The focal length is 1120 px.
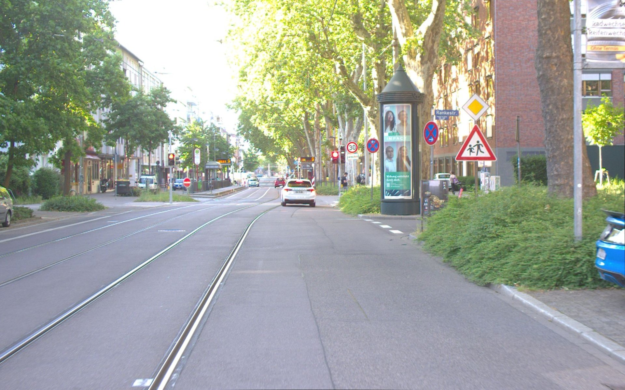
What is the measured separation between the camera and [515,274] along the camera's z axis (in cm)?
1525

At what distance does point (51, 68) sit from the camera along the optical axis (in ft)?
143

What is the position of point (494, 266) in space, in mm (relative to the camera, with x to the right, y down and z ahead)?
(2653, 1083, 16092)

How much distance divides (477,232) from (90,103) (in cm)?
4221

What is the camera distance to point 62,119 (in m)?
45.8

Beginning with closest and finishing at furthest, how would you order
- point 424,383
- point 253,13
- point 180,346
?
point 424,383 < point 180,346 < point 253,13

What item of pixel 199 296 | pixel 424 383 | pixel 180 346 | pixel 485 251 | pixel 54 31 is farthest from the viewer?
pixel 54 31

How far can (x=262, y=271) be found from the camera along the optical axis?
17.6 meters

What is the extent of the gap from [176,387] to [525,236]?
8900mm

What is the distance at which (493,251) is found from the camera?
644 inches

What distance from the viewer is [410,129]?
39870 mm

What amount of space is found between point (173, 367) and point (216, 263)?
1016 cm

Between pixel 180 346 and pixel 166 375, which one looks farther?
pixel 180 346

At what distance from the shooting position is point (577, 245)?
14784mm

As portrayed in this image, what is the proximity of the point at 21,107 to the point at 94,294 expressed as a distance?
30095 millimetres

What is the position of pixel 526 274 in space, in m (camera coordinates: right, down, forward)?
(2.92, 1.12, 15.04)

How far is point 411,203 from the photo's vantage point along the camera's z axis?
39876mm

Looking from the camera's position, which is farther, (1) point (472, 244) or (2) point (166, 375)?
(1) point (472, 244)

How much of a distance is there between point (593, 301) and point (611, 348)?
121 inches

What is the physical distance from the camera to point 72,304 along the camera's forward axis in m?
13.3

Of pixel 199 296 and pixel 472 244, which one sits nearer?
pixel 199 296

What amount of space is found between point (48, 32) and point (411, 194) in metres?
16.7

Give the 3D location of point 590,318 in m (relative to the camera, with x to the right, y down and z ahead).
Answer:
(3.06, 1.39, 12.20)
